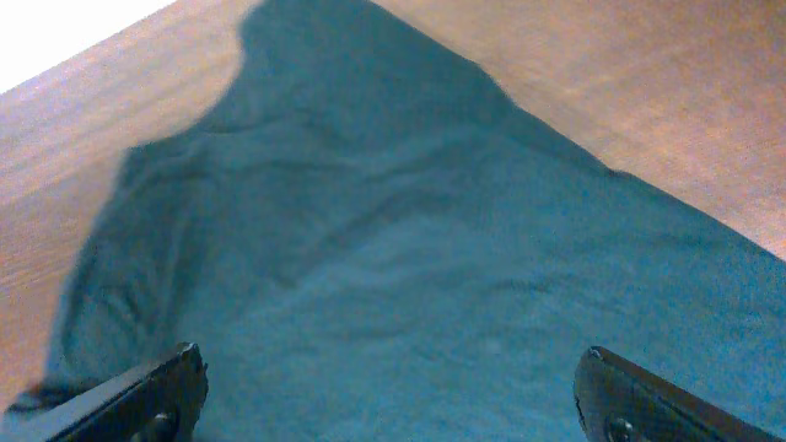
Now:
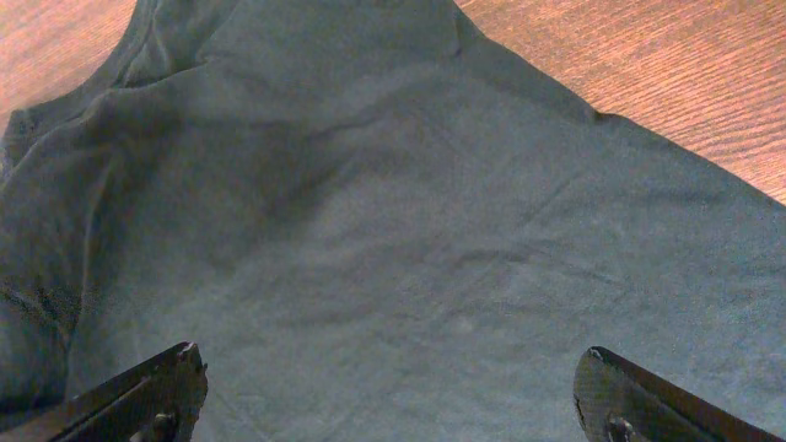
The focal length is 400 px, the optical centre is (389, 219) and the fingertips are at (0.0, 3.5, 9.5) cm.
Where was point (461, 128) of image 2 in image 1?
[496, 177]
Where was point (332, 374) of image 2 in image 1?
[374, 384]
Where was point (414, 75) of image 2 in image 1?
[459, 134]
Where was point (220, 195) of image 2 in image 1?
[288, 223]
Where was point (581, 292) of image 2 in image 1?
[597, 322]
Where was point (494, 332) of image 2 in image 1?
[519, 353]
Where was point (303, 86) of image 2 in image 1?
[367, 138]
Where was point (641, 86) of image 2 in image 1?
[648, 151]
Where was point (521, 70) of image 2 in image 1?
[547, 134]
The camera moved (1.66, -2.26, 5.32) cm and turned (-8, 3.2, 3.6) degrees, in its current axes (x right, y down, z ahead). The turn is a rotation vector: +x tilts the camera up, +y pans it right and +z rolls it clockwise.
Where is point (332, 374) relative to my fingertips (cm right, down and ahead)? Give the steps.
In image 1: (374, 384)
Lens distortion: small
With the camera's turn undone = (374, 384) rotated by (8, -3.2, -3.6) degrees = (361, 323)
Disparity in y = 323 − 374 = -51 px
Pixels from centre = 323 − 219 = 104 px
Depth = (focal length × move down − pixels from centre × move ahead) ÷ disparity = (400 × (-2.26) − 104 × 5.32) ÷ (-51) = (-904 − 553.28) ÷ (-51) = -1457.28 ÷ (-51) = 28.6 cm
Right of the camera = (x − centre x) × depth ÷ focal length = (332 − 389) × 28.6 ÷ 400 = -4.1 cm
Down from the camera = (y − centre y) × depth ÷ focal length = (374 − 219) × 28.6 ÷ 400 = 11.1 cm
Offset = (right, down, depth) − fingertips = (-4.1, 11.1, 28.6) − (0.0, 3.5, 9.5) = (-4.1, 7.6, 19.1) cm
Between the fingers? no
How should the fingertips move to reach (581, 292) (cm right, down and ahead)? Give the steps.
In image 1: (597, 322)
Lens distortion: small
With the camera's turn undone = (597, 322) rotated by (8, -3.2, -3.6) degrees = (569, 250)
Disparity in y = 250 − 292 = -42 px
Pixels from centre = 250 − 219 = 31 px
Depth = (focal length × move down − pixels from centre × move ahead) ÷ disparity = (400 × (-2.26) − 31 × 5.32) ÷ (-42) = (-904 − 164.92) ÷ (-42) = -1068.92 ÷ (-42) = 25.5 cm
Right of the camera = (x − centre x) × depth ÷ focal length = (581 − 389) × 25.5 ÷ 400 = 12.2 cm
Down from the camera = (y − centre y) × depth ÷ focal length = (292 − 219) × 25.5 ÷ 400 = 4.7 cm
Offset = (right, down, depth) − fingertips = (12.2, 4.7, 25.5) − (0.0, 3.5, 9.5) = (12.2, 1.2, 16.0) cm
Between the fingers? no
